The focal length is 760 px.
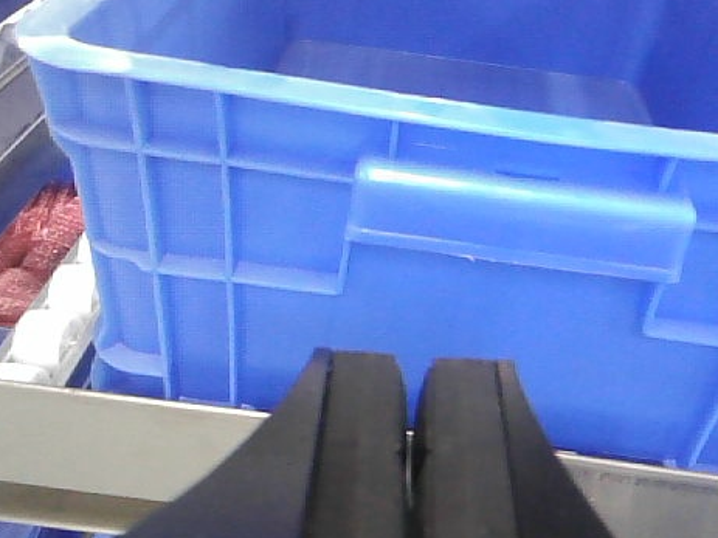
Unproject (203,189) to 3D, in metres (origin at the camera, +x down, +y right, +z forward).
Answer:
(-0.028, -0.055, 0.274)

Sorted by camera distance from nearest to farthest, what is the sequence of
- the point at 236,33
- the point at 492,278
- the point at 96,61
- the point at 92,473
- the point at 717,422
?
the point at 96,61 → the point at 492,278 → the point at 717,422 → the point at 92,473 → the point at 236,33

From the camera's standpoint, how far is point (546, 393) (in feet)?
1.054

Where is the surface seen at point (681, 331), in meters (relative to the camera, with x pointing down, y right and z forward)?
(0.023, 0.121, 0.284)

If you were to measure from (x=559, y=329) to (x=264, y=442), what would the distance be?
0.218 metres

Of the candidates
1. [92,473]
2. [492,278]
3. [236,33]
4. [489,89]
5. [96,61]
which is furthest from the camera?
[489,89]

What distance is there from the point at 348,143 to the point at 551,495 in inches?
7.10

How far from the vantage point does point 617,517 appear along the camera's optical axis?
0.345m

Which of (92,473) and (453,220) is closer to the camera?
(453,220)

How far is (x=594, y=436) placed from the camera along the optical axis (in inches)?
13.17

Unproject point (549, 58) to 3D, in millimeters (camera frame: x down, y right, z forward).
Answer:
(-176, 159, 627)

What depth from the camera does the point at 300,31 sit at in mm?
635

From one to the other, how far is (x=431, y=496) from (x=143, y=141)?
19.9 cm

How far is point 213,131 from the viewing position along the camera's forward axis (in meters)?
0.255

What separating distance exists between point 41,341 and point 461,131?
263 millimetres

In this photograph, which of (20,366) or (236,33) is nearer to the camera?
(20,366)

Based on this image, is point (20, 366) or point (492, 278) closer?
point (492, 278)

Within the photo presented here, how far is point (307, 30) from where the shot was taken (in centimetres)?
63.6

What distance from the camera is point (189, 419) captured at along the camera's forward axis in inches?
13.17

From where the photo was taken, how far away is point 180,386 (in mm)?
346

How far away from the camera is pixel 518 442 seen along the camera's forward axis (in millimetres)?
98

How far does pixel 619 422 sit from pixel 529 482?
0.257 m
